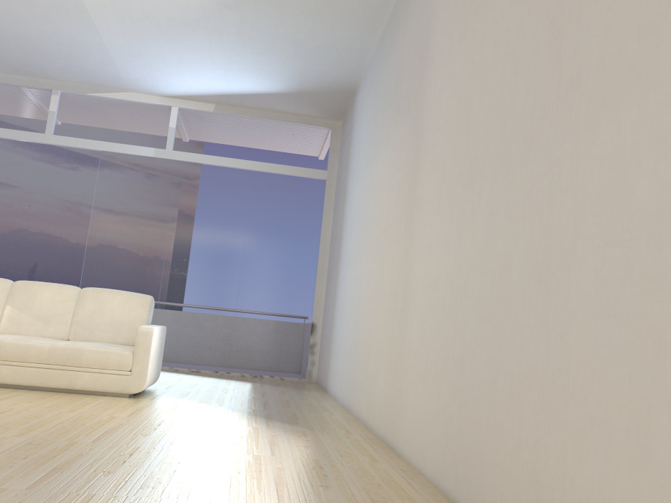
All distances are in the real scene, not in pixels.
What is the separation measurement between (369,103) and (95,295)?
10.5ft

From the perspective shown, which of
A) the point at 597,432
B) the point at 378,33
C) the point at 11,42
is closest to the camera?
the point at 597,432

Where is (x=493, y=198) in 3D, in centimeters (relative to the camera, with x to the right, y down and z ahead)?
(65, -22, 254)

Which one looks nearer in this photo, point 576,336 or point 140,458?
point 576,336

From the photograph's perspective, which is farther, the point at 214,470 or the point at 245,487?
the point at 214,470

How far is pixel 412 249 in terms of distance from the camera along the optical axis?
150 inches

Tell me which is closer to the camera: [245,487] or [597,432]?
[597,432]

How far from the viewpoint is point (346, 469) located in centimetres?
303

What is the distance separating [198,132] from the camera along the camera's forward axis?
9462 mm

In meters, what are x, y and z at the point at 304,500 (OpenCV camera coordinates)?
(-0.12, 0.96, 2.39)

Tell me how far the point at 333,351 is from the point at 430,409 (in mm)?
3837

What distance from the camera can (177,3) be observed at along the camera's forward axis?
19.1 ft

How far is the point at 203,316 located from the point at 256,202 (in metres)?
1.66

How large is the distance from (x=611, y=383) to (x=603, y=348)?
0.31ft

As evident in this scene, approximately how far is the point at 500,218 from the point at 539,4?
0.81 meters

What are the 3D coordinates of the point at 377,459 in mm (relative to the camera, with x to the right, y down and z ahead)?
(229, 1122, 3355)

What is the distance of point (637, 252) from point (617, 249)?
90mm

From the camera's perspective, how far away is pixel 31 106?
9.03 metres

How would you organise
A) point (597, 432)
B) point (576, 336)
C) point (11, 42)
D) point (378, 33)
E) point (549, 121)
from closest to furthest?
point (597, 432) → point (576, 336) → point (549, 121) → point (378, 33) → point (11, 42)

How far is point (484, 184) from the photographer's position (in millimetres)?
2661

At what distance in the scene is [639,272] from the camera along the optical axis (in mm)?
1507

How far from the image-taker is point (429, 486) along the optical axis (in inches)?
111

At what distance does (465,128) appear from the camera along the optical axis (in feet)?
9.85
